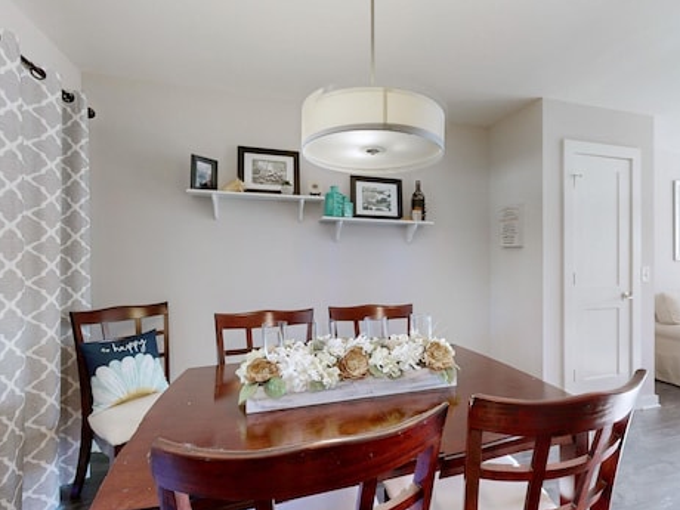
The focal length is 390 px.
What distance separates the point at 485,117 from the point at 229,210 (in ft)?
7.17

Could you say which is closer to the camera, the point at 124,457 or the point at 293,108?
the point at 124,457

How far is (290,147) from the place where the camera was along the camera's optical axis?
9.86 ft

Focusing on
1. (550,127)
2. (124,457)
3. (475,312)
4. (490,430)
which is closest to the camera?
(490,430)

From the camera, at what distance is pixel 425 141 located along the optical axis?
136cm

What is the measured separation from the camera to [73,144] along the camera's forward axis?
2.36 meters

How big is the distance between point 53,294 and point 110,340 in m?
0.35

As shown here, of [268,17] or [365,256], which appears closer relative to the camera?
[268,17]

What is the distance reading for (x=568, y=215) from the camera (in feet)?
9.16

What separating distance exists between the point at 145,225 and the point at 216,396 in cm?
171

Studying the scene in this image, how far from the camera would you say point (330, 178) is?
306 cm

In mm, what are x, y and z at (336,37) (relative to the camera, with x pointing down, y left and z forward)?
(-1181, 9, 2141)

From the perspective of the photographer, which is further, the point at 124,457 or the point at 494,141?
the point at 494,141

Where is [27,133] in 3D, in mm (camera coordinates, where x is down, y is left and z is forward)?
(-550, 1404, 1926)

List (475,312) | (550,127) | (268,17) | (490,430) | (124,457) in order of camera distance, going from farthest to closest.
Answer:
(475,312), (550,127), (268,17), (124,457), (490,430)

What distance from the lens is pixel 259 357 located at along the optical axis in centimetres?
138

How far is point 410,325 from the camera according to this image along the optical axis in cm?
218

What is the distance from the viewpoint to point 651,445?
7.74 ft

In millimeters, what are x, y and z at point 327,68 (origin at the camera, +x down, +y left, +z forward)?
(-1176, 66, 2493)

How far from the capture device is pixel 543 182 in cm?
275

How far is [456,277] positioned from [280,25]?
2.27 m

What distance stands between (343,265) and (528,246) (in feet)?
4.73

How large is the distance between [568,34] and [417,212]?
1491 millimetres
